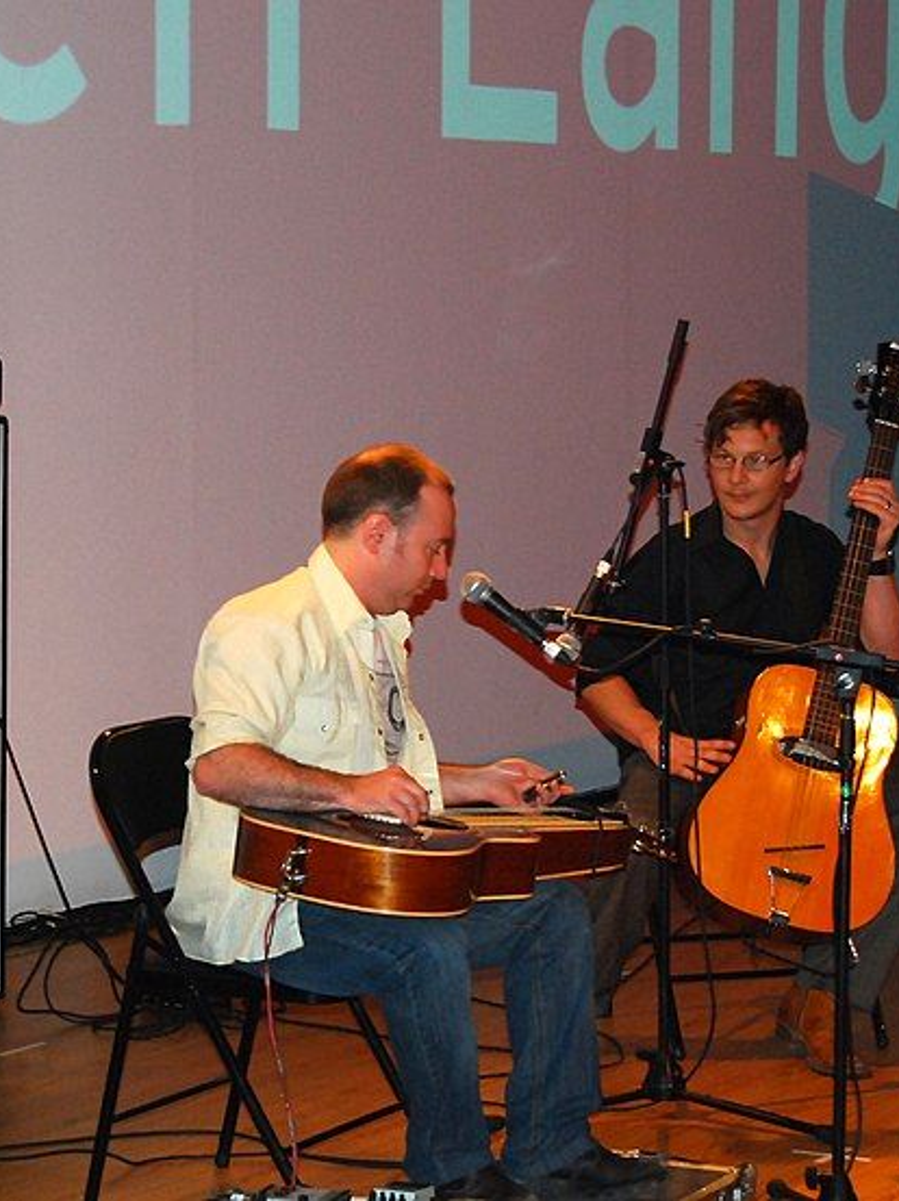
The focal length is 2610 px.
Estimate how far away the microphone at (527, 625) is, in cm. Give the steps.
Opposite edges: (463, 577), (580, 658)
Physical size across the view ~ 22.0 cm
Size in pixels = sqrt((580 - 463)**2 + (658 - 577)**2) = 142 px
Depth = focal length * physical size / size in pixels = 2610 * 22.0 / 142 = 404.4 cm
